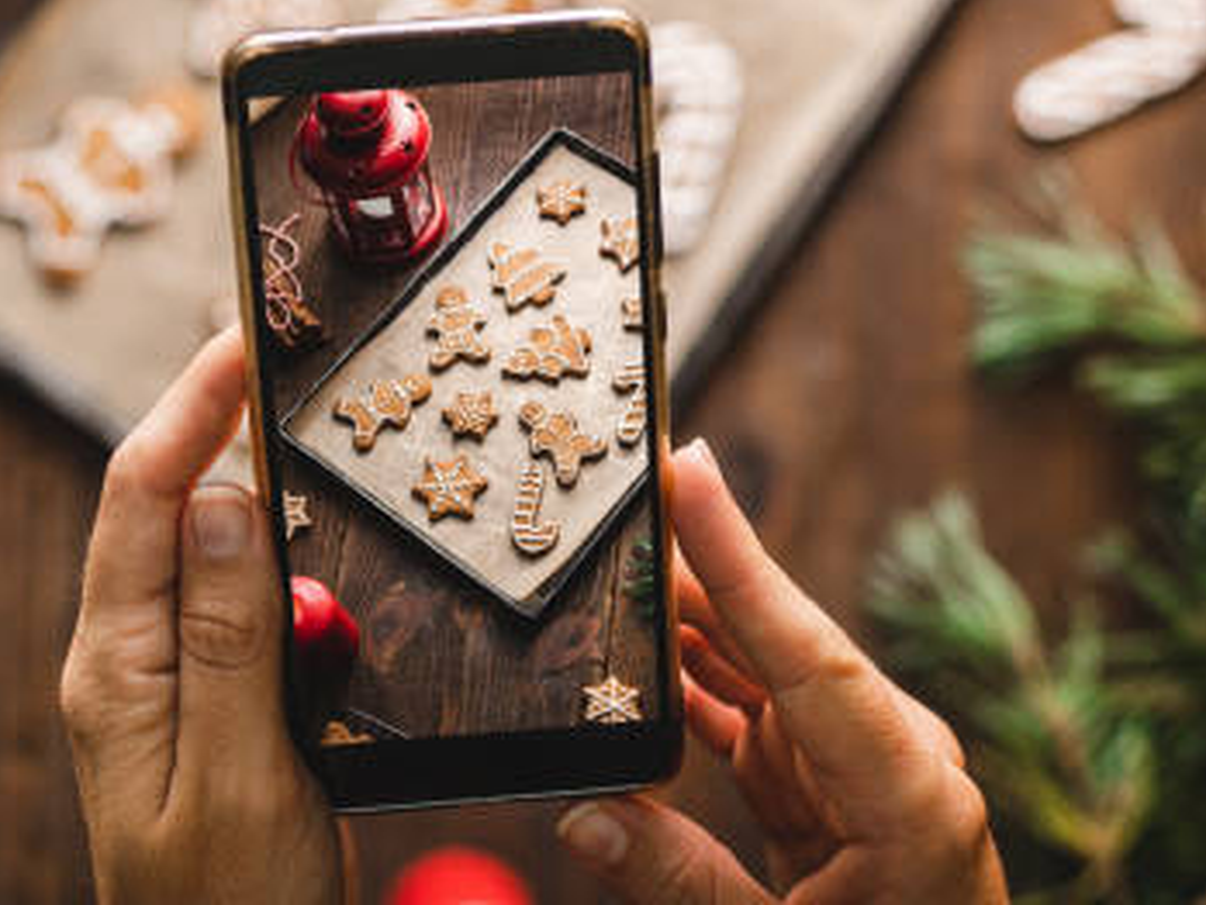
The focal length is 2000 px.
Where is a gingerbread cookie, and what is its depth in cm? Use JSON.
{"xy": [692, 126], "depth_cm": 53.0}
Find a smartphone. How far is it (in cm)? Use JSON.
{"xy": [461, 398], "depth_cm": 41.4}
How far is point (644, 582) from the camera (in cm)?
41.1
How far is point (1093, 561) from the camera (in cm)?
54.4
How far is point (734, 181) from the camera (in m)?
0.533
